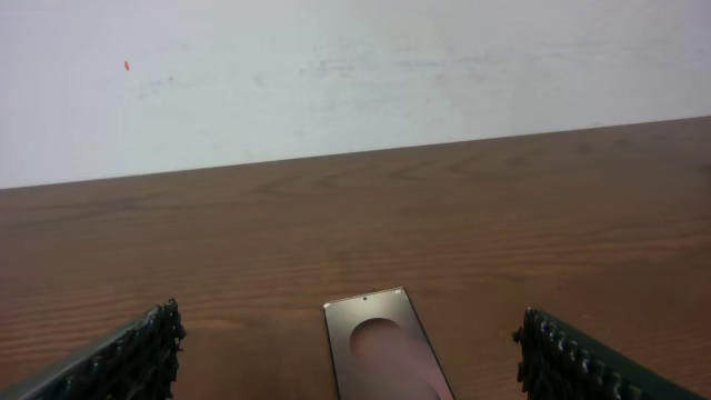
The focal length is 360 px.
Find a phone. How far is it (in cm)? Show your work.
Location: (386, 365)
Endpoints: (332, 359), (429, 343)
Span in pixels = sqrt((429 - 332)^2 + (359 - 343)^2) = 98 px
Physical span: about 7.8 cm
Distance from the camera = focal length * physical span / span in pixels = 360 * 7.8 / 98 = 28.7 cm
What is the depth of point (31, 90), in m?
0.499
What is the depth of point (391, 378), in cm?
26.5
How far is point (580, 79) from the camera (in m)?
0.653
